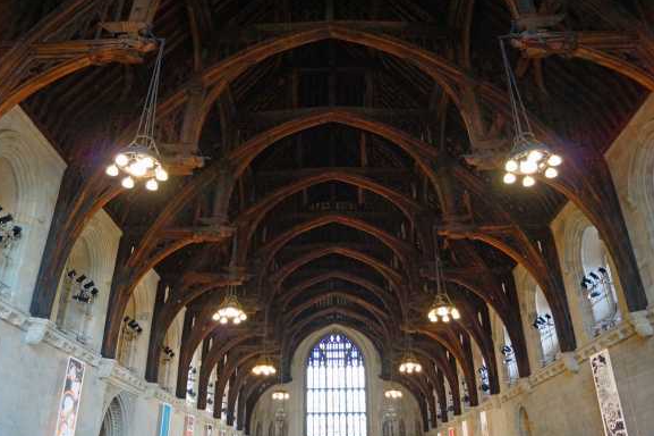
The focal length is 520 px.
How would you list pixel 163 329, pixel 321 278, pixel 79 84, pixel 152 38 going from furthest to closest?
1. pixel 321 278
2. pixel 163 329
3. pixel 79 84
4. pixel 152 38

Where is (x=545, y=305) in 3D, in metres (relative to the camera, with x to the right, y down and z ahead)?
(7.47, 3.00, 17.82)

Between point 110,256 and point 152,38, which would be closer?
point 152,38

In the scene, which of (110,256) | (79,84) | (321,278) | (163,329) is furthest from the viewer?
(321,278)

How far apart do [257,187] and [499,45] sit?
9.87 m

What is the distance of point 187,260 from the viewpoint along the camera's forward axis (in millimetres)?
20056

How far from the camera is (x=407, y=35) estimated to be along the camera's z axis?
12.6 metres

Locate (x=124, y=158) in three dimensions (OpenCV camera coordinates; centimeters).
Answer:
(-303, -89, 776)

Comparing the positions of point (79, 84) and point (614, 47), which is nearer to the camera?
point (614, 47)

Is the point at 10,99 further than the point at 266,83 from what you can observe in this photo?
No

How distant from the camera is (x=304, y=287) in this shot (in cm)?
2769

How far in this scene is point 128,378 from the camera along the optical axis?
1630 cm

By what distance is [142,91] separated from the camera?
1262 centimetres

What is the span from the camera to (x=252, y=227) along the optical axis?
18.6 meters

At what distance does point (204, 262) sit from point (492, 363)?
12.3 m

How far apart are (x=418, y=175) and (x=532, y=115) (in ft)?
22.7

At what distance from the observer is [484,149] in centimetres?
1071

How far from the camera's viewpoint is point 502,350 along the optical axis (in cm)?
2004

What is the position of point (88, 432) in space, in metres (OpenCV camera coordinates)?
(-6.33, 5.68, 13.79)

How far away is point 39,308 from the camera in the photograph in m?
11.3

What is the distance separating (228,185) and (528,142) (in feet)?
30.2

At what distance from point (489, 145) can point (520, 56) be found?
272 cm

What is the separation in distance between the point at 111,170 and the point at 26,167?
4943 millimetres
